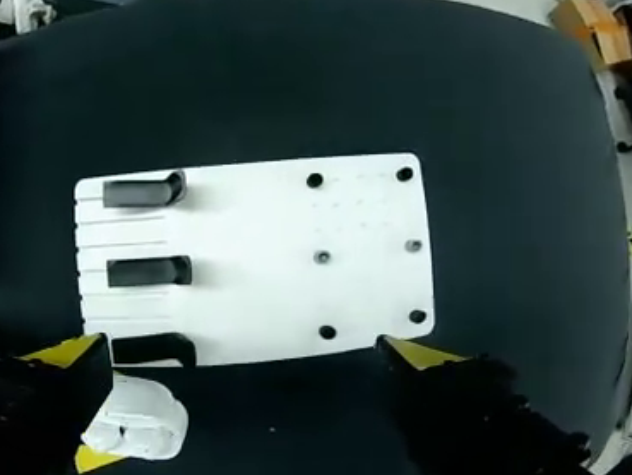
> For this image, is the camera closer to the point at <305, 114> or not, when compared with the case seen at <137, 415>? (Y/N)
N
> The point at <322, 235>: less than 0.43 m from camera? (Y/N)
Y
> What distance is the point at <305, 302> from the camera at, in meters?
0.285 m
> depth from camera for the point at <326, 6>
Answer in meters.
0.312 m
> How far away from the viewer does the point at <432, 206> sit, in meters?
0.319 m
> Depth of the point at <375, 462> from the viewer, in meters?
0.303 m
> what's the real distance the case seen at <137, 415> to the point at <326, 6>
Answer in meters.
0.370 m
